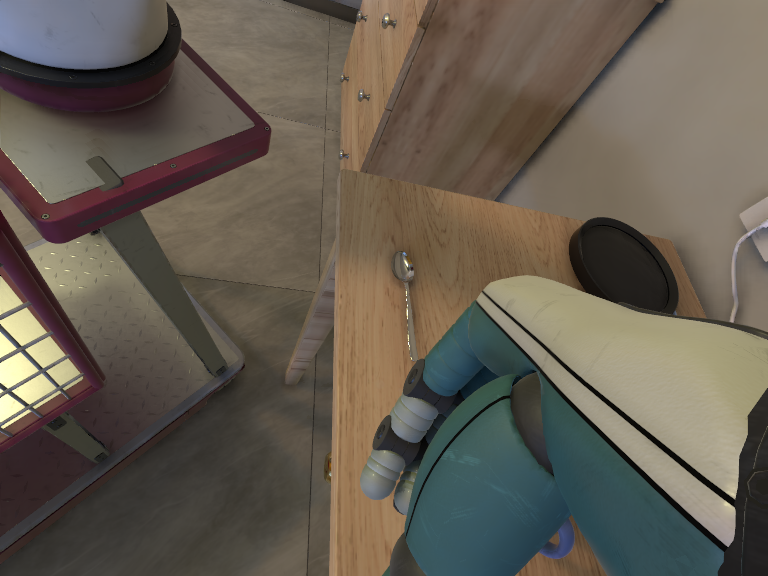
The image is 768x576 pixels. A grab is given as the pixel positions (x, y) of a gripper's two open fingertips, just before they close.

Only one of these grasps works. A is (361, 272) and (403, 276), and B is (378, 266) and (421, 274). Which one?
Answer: B

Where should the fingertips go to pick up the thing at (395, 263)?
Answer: [[381, 266], [418, 271]]

